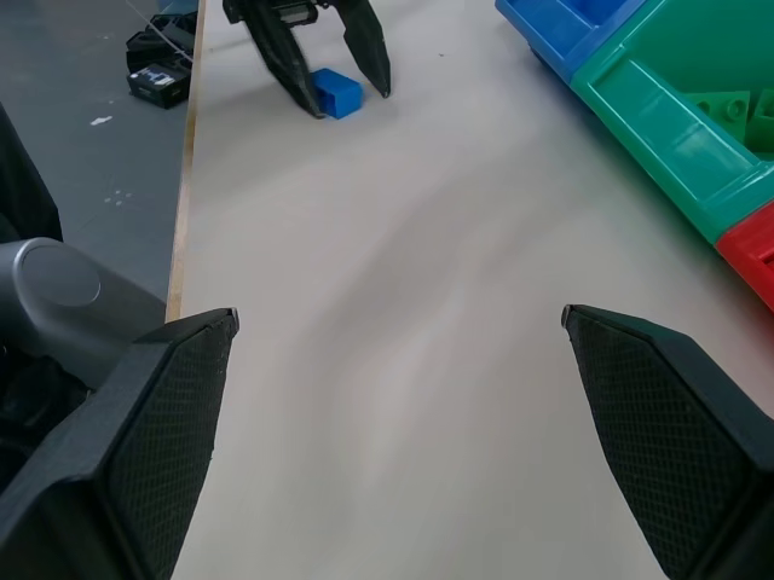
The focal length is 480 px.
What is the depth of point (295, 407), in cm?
16.4
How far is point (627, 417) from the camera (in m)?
0.079
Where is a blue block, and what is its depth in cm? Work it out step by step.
Location: (340, 96)
Opposite edges: (332, 70), (347, 114)
Apparent span = √((347 - 332)² + (114 - 70)²) = 46 px
Actual span ≈ 2.8 cm
Depth = focal length × actual span / apparent span = 480 × 2.8 / 46 = 29.2 cm
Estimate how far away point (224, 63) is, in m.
0.329
